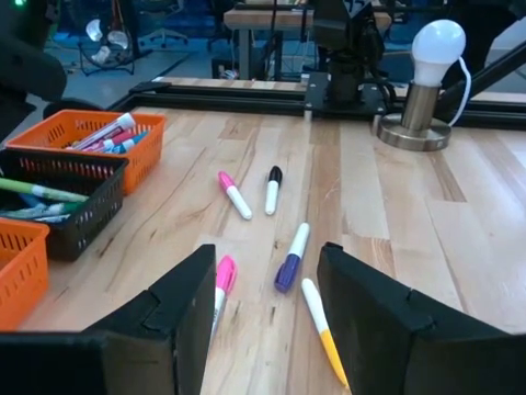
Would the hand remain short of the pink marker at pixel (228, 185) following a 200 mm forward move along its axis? Yes.
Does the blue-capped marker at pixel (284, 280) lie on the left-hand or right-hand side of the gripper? Right.
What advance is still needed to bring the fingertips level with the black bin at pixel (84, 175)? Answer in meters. 0.262 m.
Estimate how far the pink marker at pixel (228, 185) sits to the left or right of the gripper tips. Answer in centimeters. 2.0 cm to the left.
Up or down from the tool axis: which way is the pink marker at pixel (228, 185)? Down.
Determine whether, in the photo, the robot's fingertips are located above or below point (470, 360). Above.
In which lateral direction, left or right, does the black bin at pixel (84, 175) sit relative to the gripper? Left.
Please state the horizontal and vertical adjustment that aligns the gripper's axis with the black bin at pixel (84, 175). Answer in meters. 0.171 m to the left, 0.046 m down.
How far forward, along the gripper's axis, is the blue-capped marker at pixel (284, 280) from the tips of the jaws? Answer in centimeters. 14.2 cm.
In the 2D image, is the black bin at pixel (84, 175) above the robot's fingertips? Yes.
